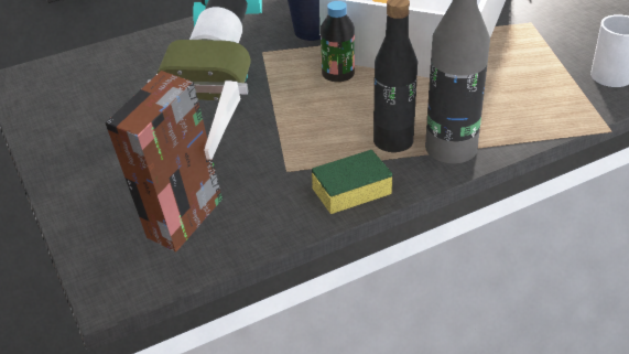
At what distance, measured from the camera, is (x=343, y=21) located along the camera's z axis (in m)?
1.30

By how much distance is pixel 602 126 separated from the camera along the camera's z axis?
4.071 ft

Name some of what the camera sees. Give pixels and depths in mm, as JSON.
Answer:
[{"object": "cup", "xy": [306, 3], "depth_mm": 1402}, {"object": "bottle", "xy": [458, 71], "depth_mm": 1084}, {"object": "mug", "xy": [621, 51], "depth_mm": 1277}]

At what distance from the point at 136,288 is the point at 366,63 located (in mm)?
579

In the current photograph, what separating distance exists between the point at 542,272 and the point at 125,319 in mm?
489

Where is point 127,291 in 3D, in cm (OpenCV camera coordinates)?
(-23.1, 14.1, 101.6)

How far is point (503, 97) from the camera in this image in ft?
4.29

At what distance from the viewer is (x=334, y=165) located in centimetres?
113.1

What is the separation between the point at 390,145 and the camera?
1.20 metres

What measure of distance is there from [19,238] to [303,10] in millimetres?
1383

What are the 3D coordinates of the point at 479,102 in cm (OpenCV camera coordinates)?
(22.7, -10.3, 113.1)

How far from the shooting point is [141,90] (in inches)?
30.08

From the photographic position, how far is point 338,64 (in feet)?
4.37

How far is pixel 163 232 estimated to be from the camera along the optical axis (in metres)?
0.83
